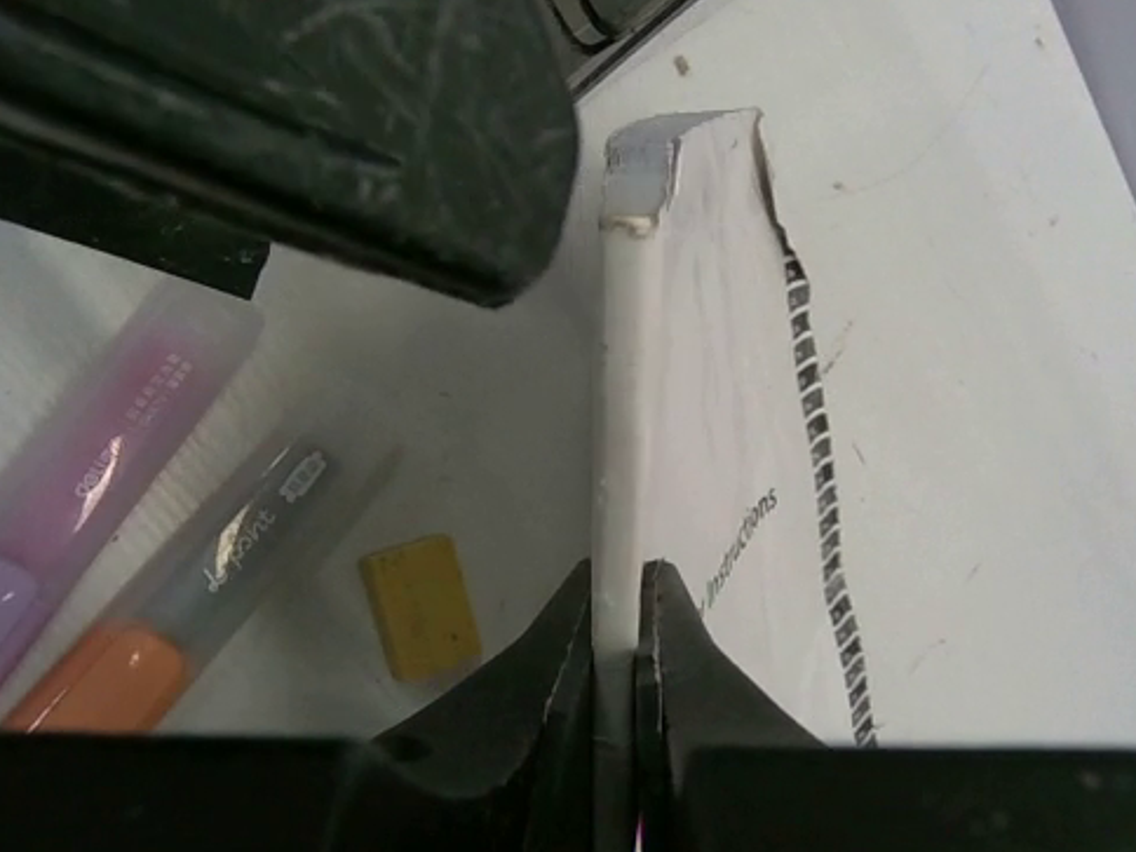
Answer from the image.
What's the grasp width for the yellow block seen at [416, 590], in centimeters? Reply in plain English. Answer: The breadth of the yellow block seen at [416, 590] is about 2.2 centimeters.
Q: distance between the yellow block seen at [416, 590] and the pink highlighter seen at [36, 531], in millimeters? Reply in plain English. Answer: The distance of the yellow block seen at [416, 590] from the pink highlighter seen at [36, 531] is about 81 millimeters.
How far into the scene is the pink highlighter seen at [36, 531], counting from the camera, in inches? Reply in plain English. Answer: Along the camera's viewing axis, the pink highlighter seen at [36, 531] is 7.2 inches out.
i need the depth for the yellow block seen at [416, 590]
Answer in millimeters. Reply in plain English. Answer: Measured from the camera, the yellow block seen at [416, 590] is 227 millimeters away.
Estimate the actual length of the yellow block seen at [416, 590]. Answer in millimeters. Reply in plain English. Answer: In real life, the yellow block seen at [416, 590] is about 33 millimeters long.
